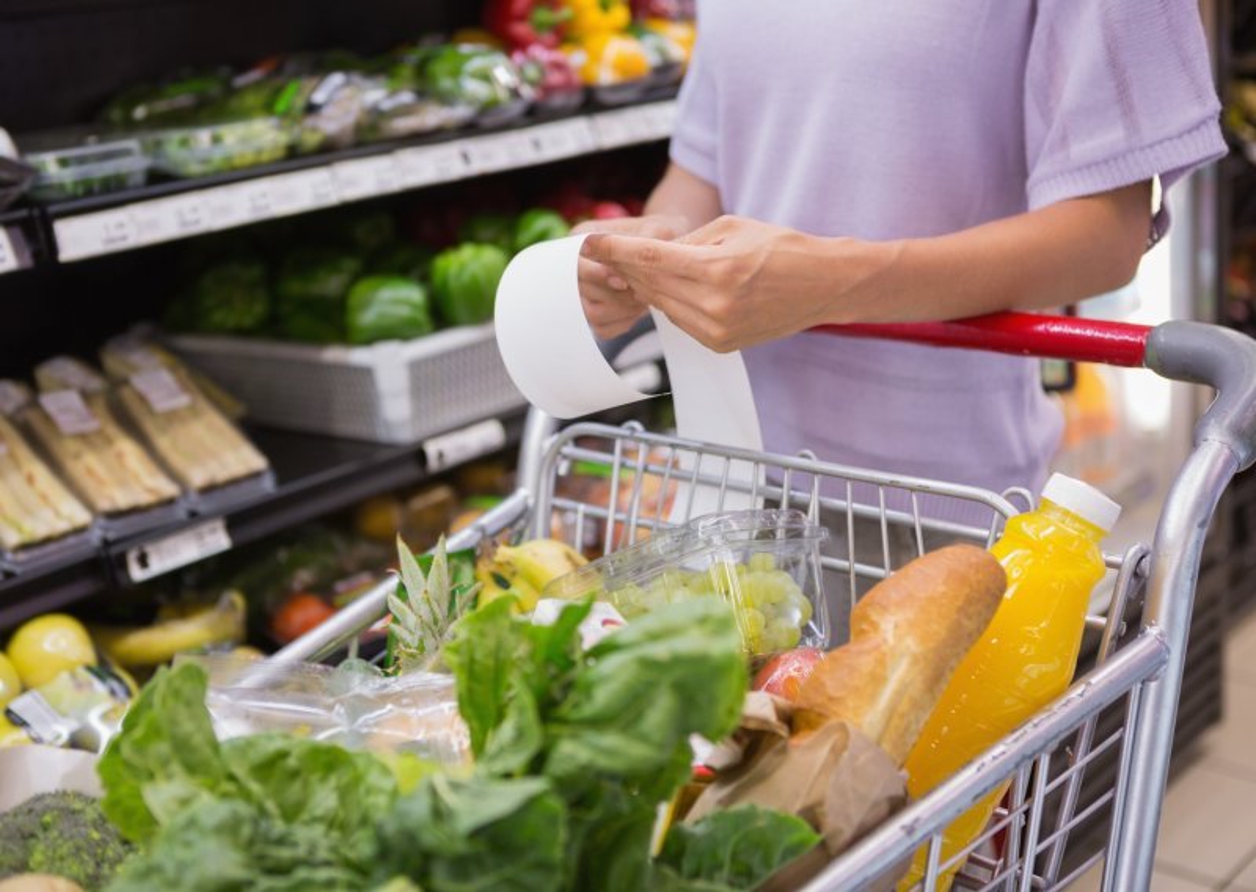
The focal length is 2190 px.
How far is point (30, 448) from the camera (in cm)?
240.2
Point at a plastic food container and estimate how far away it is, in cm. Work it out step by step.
Pixel: (722, 570)
Opposite edges: (556, 580), (820, 580)
Size in the image = 820 - 556 = 264 px
True size ≈ 18.1 cm
Depth = focal length * true size / size in the image = 2190 * 18.1 / 264 = 150.1 cm
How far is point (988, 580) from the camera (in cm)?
138.6
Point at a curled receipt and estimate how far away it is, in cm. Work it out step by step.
Pixel: (594, 383)
Opposite edges: (500, 289), (757, 449)
Size in the image = sqrt((757 - 500)^2 + (449 - 289)^2) = 303 px
True size ≈ 22.0 cm
Depth = focal length * true size / size in the image = 2190 * 22.0 / 303 = 159.0 cm
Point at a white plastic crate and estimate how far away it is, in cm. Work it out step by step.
Pixel: (361, 383)
Opposite edges: (170, 343), (522, 396)
Size in the image = sqrt((522 - 170)^2 + (396 - 343)^2) = 356 px
True size ≈ 43.3 cm
Depth = focal length * true size / size in the image = 2190 * 43.3 / 356 = 266.4 cm
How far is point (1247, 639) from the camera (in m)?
3.68
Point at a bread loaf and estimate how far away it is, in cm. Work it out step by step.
Pixel: (905, 647)
Opposite edges: (801, 731), (988, 552)
Size in the image = sqrt((988 - 801)^2 + (731 - 552)^2) = 259 px
True size ≈ 16.0 cm
Depth = focal length * true size / size in the image = 2190 * 16.0 / 259 = 135.3 cm
